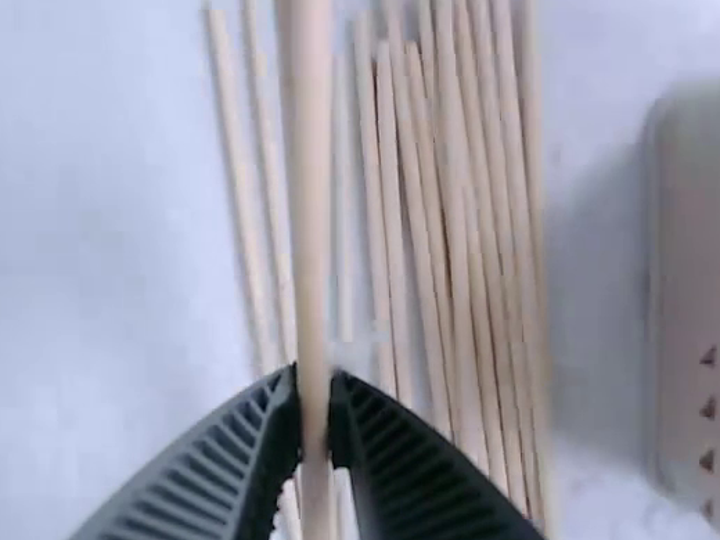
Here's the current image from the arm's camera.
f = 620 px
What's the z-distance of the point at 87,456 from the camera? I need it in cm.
22.6 centimetres

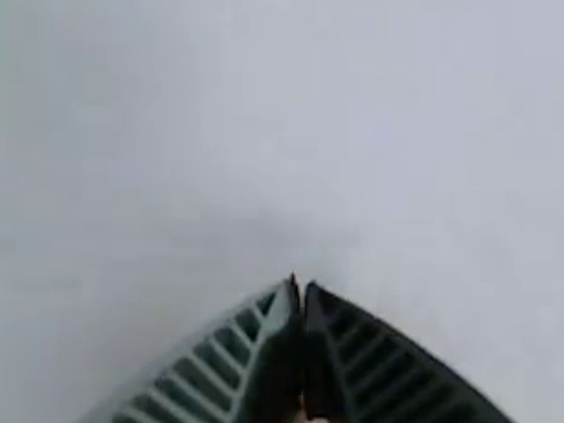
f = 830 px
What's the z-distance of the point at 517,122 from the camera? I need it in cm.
19.2 centimetres

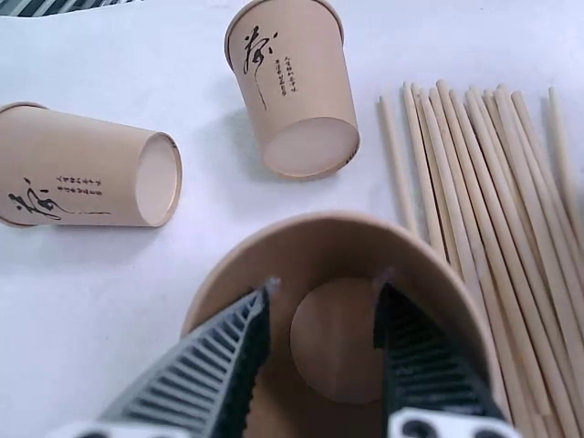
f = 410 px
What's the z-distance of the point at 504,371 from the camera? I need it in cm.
16.4 centimetres

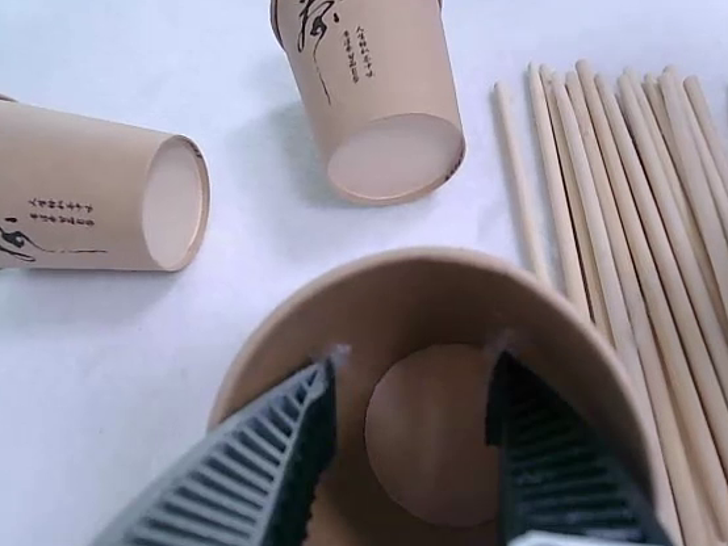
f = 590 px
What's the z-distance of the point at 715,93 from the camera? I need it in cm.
23.5 centimetres

